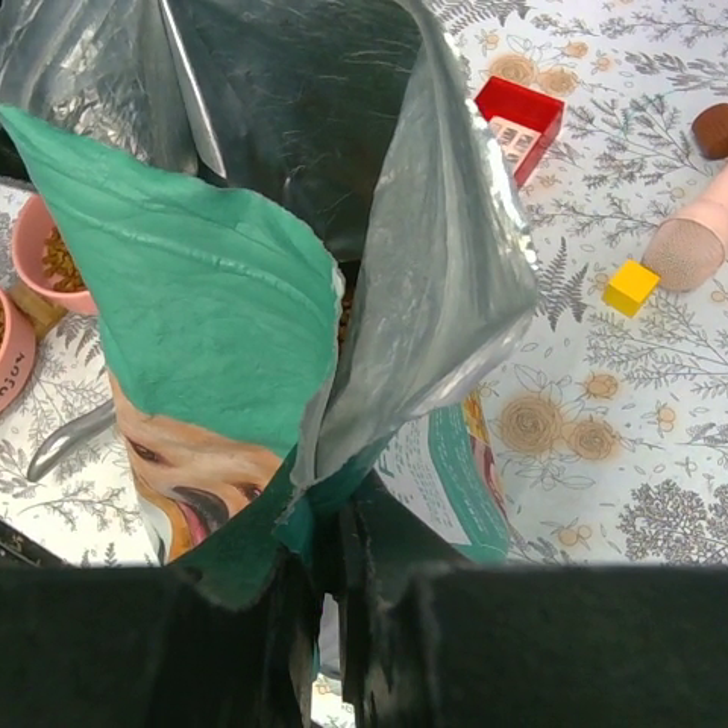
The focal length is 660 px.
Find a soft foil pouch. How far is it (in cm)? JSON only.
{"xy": [228, 197], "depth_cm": 11.9}
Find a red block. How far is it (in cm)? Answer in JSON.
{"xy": [524, 112], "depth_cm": 52.8}
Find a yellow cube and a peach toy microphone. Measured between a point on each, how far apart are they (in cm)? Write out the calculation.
Yellow cube: pixel (634, 281), depth ≈ 44.8 cm
Peach toy microphone: pixel (692, 241), depth ≈ 43.3 cm
Gap across the image ≈ 4.0 cm
Depth gap = 44.8 − 43.3 = 1.5 cm
Straight-line distance = √(gap across the image² + depth gap²) = √(4.0² + 1.5²) = 4.3 cm
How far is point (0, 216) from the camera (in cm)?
60.8
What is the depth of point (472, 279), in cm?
10.1
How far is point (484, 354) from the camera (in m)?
0.10
